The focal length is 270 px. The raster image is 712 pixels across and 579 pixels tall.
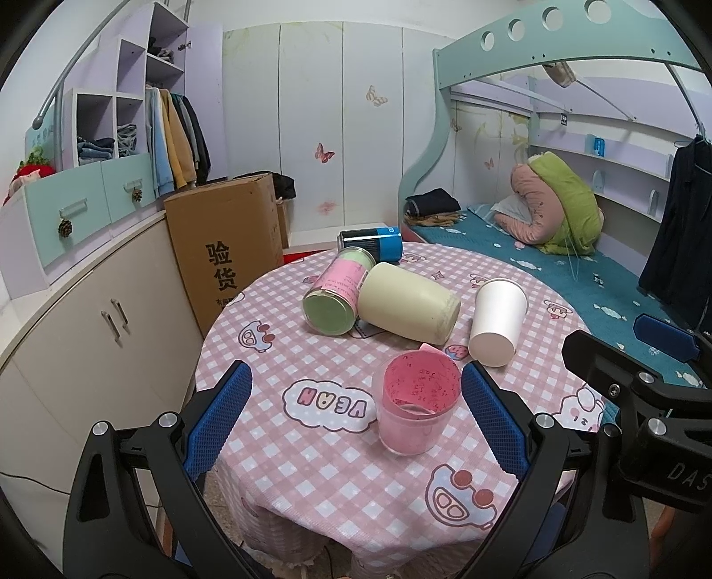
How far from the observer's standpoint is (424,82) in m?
1.400

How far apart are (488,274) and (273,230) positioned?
0.919 m

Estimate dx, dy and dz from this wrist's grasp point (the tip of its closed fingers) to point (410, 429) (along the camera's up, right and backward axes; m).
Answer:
(-0.060, 0.036, -0.032)

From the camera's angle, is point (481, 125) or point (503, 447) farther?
point (481, 125)

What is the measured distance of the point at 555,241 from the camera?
4.003 ft

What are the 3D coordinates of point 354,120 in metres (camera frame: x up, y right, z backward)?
(1.035, -0.010, -1.480)

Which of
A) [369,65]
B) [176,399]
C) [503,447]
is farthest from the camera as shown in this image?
[369,65]

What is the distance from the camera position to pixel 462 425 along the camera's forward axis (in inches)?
8.32

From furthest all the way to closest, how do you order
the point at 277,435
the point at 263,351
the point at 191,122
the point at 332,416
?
the point at 191,122
the point at 263,351
the point at 332,416
the point at 277,435

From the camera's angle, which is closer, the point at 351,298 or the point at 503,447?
the point at 503,447

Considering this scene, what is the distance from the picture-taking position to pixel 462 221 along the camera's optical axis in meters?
1.688

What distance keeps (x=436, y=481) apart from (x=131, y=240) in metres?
1.030

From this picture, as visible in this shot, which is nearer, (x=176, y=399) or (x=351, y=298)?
(x=351, y=298)

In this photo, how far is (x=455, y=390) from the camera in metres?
0.183

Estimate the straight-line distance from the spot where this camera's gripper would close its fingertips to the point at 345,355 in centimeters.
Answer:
18.0

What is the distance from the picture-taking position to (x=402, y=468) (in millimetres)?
181

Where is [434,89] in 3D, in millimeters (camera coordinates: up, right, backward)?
(1320, 523, -1430)

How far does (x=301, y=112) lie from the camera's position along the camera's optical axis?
1.402 metres

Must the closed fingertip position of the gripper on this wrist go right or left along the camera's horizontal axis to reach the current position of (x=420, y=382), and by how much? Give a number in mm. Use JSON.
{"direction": "right", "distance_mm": 55}

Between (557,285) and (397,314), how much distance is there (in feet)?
3.433

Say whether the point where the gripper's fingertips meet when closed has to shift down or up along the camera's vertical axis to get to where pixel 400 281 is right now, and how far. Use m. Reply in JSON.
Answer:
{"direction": "up", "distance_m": 0.040}

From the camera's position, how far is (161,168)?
898 mm

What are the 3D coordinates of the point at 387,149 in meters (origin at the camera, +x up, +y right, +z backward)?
(0.882, 0.200, -1.608)

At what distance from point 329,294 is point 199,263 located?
3.178ft

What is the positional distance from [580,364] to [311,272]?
0.455 m

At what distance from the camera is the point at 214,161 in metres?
1.359

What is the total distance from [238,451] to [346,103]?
176.9 cm
